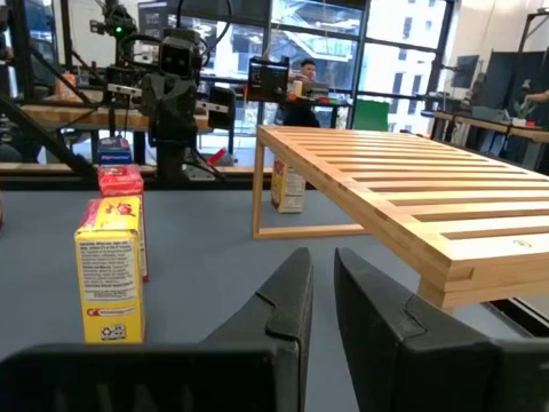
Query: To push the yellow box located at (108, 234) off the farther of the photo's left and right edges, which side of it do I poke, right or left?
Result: left
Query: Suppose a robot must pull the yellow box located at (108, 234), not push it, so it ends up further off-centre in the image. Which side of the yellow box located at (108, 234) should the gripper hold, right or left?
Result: left
